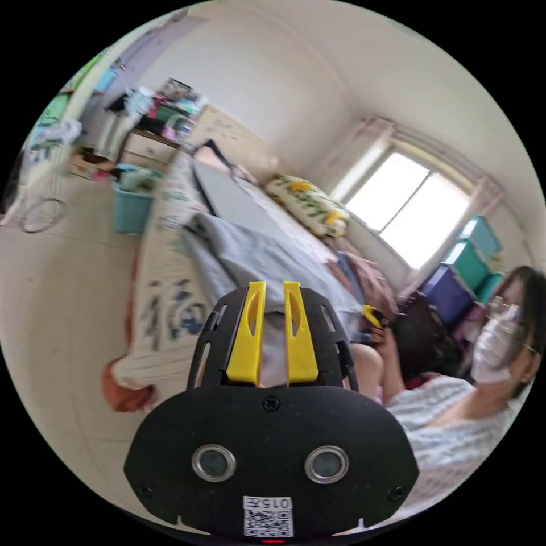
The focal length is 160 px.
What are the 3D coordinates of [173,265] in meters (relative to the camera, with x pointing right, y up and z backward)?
(-0.167, 0.021, -0.235)

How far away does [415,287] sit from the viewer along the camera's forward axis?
45.61 inches

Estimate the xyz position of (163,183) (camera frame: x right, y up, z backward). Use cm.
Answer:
(-45.8, 39.2, -49.4)

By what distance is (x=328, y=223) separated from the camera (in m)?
1.614

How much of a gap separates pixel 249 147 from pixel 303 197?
3.439 ft

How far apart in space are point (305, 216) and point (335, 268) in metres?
1.066

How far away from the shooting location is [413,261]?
1507 millimetres

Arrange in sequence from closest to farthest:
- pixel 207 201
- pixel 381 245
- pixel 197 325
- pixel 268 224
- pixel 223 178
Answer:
pixel 197 325 → pixel 207 201 → pixel 268 224 → pixel 223 178 → pixel 381 245

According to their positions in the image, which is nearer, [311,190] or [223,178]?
[223,178]

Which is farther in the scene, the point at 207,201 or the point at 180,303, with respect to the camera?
the point at 207,201

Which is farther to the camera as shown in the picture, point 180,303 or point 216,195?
point 216,195

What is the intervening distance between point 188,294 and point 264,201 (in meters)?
1.277

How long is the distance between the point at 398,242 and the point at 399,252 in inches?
5.38

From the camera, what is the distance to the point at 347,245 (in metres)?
1.706

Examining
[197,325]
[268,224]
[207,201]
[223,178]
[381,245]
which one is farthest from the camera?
[381,245]

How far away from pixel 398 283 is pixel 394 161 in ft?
6.321

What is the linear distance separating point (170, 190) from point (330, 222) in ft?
5.048

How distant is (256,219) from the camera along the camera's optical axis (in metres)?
0.643

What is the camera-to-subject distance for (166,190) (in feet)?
1.391

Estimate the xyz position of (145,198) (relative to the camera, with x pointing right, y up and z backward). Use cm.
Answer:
(-66.4, 41.1, -60.2)

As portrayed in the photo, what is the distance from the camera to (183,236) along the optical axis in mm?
286

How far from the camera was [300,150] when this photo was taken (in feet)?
6.631

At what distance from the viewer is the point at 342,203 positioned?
215.7cm
